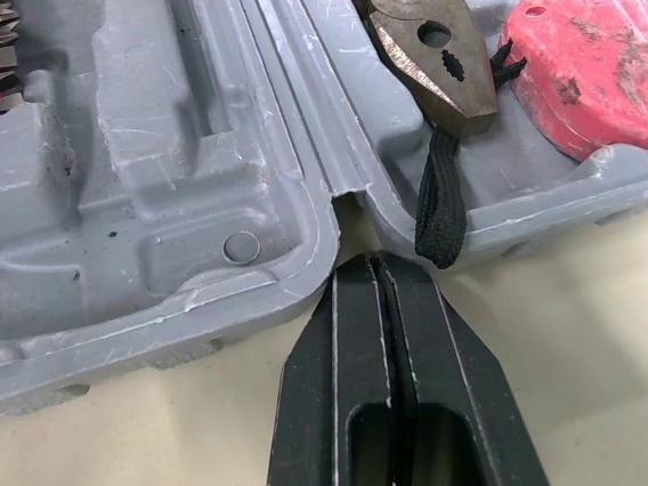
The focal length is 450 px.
**Can you estimate how far pixel <272, 54> is from the black strap @ <439, 196> in centimetres?**
5.2 centimetres

**how far apart pixel <48, 202> and pixel <127, 452>
(in centimetres)**
5.2 centimetres

**How far off is the black strap @ <439, 196> from whoever took this picture in centimetres?**
8.7 centimetres

**Find the depth of pixel <127, 452>. (in centimetres)**
8.4 centimetres

**Depth reading at pixel <272, 54> in centimetres?**
10.4 centimetres

**How far do you reckon pixel <610, 43> is from pixel <126, 213> in centimetres?**
12.1 centimetres

